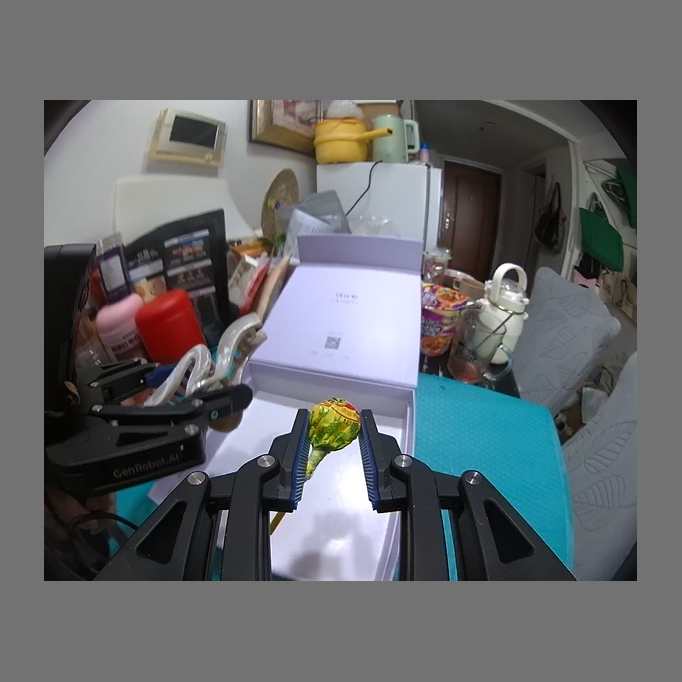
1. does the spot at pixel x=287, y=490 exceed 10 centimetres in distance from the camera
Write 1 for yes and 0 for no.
0
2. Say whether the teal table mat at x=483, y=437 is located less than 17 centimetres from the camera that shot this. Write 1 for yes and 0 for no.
0
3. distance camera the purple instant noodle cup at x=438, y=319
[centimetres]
37.2
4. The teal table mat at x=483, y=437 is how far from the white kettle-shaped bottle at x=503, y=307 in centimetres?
23.3
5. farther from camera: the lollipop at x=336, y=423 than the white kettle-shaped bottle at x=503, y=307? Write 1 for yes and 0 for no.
0
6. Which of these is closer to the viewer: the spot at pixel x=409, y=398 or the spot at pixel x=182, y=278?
spot at pixel x=409, y=398
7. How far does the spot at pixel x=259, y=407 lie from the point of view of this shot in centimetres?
30.0
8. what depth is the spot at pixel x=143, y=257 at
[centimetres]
29.1
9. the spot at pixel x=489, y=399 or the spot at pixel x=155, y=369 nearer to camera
spot at pixel x=155, y=369
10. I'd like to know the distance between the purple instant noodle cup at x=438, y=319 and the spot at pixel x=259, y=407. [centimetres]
31.5
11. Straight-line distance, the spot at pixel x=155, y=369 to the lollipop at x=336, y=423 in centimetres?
14.5
